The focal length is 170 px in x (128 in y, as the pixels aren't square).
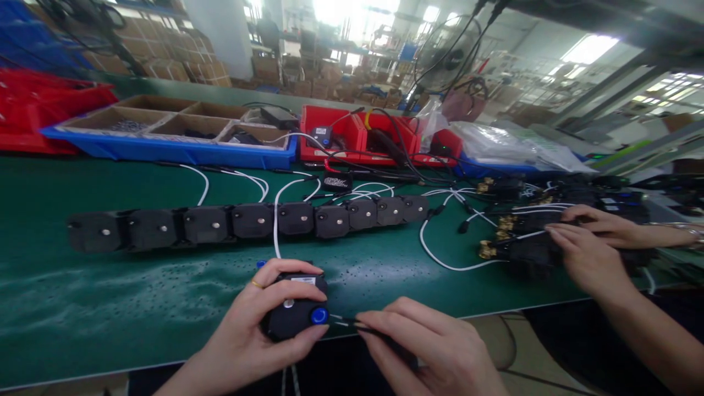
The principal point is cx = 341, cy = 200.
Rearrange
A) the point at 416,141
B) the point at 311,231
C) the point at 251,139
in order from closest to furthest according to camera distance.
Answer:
the point at 311,231, the point at 251,139, the point at 416,141

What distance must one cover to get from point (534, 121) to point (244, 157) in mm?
1267

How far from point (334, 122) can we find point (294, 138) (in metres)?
0.20

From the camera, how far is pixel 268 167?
0.42 metres

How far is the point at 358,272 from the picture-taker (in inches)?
10.96

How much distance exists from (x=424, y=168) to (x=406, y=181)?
4.15 inches

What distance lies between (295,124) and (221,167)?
0.22m

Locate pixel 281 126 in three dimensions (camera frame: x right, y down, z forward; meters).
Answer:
(-0.143, -0.236, 0.417)

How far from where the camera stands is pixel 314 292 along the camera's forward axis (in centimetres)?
16.2

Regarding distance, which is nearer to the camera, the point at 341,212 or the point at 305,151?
the point at 341,212

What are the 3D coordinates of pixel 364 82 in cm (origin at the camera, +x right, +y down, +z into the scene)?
(50.5, -331.9, 368.9)

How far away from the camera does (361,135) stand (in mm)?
448

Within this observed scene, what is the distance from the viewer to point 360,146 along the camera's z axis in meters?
0.46

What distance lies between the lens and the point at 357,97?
3.61m

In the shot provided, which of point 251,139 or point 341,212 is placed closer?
point 341,212

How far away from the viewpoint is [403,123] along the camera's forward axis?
0.55 m

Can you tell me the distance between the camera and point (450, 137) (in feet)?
1.84

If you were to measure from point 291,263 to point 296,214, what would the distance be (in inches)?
3.89

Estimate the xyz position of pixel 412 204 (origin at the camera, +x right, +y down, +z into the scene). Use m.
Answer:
(0.129, 0.010, 0.316)

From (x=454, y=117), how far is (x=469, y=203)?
2.788 feet

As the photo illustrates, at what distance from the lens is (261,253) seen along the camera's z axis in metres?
0.27

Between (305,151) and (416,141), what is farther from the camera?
(416,141)

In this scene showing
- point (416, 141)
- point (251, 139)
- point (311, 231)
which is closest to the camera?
point (311, 231)
